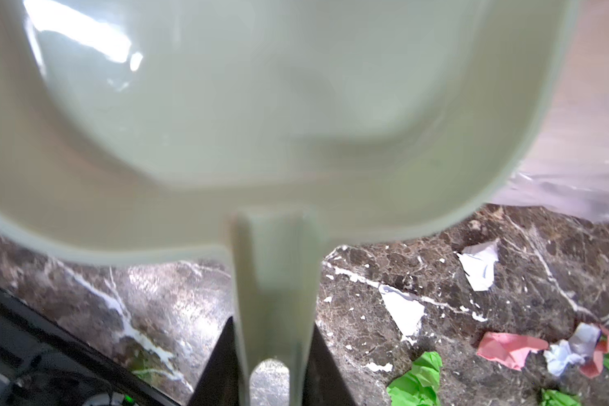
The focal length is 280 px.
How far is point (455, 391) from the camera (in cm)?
32.2
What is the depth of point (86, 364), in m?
0.264
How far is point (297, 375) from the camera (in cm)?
7.3
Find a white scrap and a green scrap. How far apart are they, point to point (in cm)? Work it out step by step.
White scrap: at (477, 257), depth: about 31.5 cm
Green scrap: at (412, 390), depth: about 29.6 cm
Offset across the image: about 15.4 cm
Depth offset = 31.5 - 29.6 = 1.9 cm
Distance = sqrt(offset across the image^2 + depth offset^2) = sqrt(15.4^2 + 1.9^2) = 15.5 cm
